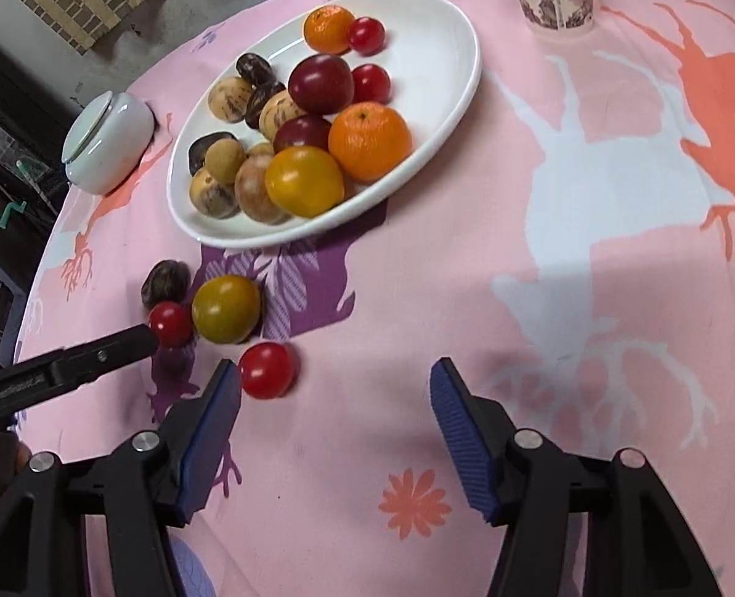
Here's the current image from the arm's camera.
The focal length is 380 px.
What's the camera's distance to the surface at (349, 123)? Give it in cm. about 18.1 cm
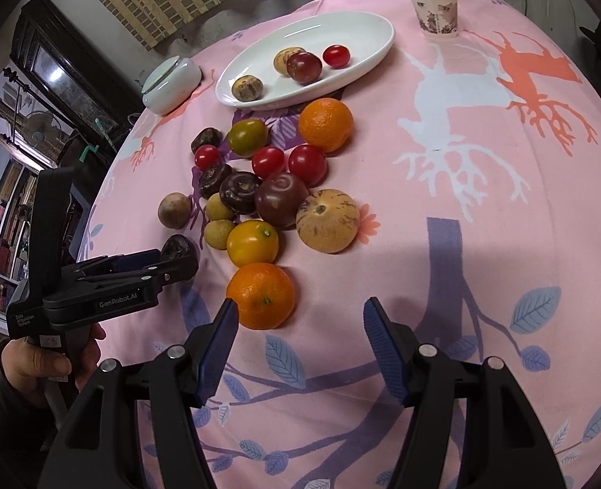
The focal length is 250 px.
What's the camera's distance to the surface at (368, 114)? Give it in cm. about 20.3 cm
